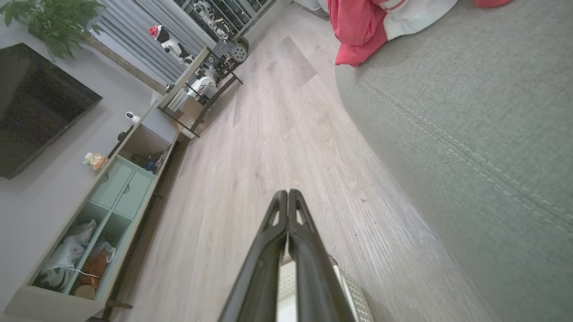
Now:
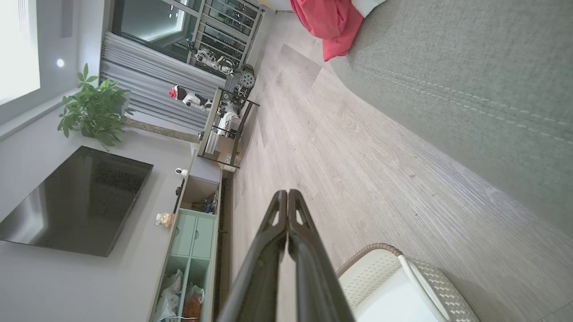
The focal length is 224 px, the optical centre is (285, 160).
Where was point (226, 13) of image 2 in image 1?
out of view
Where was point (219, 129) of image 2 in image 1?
[191, 90]
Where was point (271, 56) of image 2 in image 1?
[270, 41]
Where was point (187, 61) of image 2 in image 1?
[183, 6]
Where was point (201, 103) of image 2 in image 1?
[181, 56]
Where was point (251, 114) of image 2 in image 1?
[231, 89]
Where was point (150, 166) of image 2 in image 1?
[98, 98]
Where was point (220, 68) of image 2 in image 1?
[215, 29]
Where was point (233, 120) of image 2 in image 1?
[209, 86]
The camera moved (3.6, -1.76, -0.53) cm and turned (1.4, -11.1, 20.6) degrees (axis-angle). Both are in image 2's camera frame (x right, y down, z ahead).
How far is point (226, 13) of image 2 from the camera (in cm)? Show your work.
In image 1: out of view, so can't triangulate
Depth by eye ≈ 339.3 cm
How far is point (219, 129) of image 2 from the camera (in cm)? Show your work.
In image 1: (191, 90)
Lens distortion: small
Corrected for the turn = (191, 90) rotated by (-1.4, 11.1, -20.6) degrees = (222, 128)
Shift in x = 222 - 219 = 3 px, too small to triangulate
Depth by eye ≈ 286.6 cm
